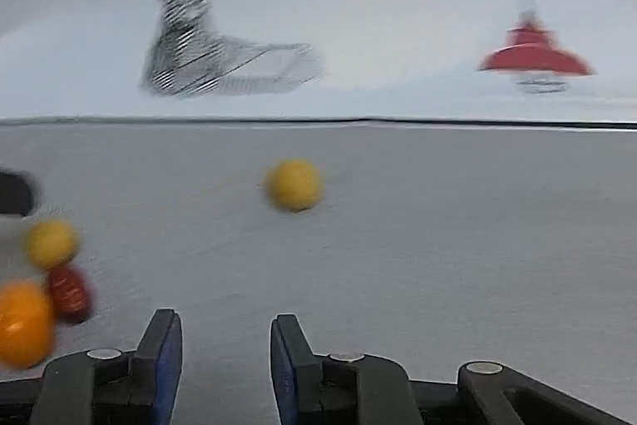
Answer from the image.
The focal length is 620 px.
Query: teleop here, will the small yellow-green fruit at 295,185 fit between the pads at 1.8 cm open? Return a boolean.
Result: false
Query: What is the true 3D distance from the red fruit at 68,290 to the orange fruit at 17,320? Answer in a sentence.
Result: Taking depth into account, the red fruit at 68,290 and the orange fruit at 17,320 are 3.2 cm apart.
